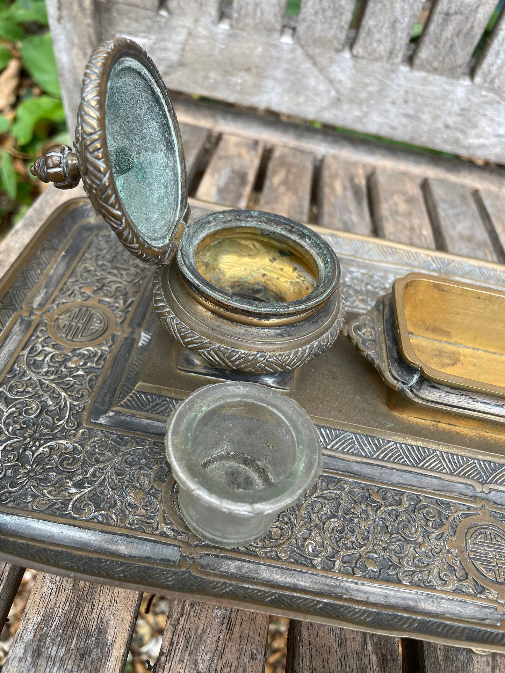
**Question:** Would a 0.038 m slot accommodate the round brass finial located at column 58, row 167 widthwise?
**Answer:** Yes.

